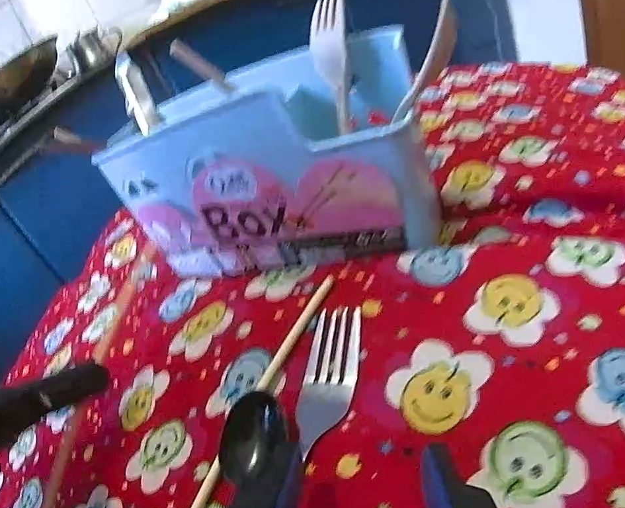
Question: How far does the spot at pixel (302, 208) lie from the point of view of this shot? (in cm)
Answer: approximately 21.0 centimeters

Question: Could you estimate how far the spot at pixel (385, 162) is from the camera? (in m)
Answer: approximately 0.182 meters

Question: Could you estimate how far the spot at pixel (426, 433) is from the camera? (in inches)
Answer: approximately 5.0 inches

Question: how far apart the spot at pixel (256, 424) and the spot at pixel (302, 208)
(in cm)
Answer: approximately 11.1 centimeters

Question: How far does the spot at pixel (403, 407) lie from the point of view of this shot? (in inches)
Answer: approximately 5.5 inches

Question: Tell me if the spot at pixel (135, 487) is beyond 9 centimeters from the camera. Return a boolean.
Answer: true

